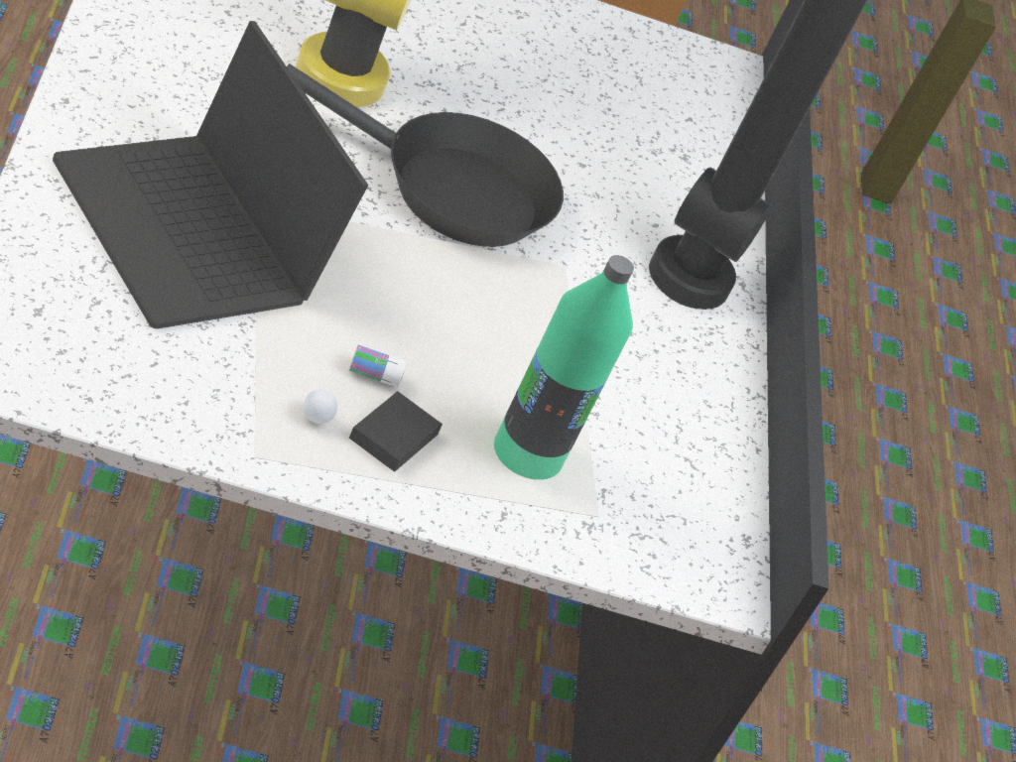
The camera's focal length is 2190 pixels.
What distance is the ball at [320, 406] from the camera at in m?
approx. 2.50 meters

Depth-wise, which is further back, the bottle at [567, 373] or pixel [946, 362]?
pixel [946, 362]

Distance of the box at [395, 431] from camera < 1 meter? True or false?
false

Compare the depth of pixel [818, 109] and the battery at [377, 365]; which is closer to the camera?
the battery at [377, 365]

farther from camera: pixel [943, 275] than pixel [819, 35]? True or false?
true

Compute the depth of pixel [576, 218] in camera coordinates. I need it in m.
approx. 2.96 meters

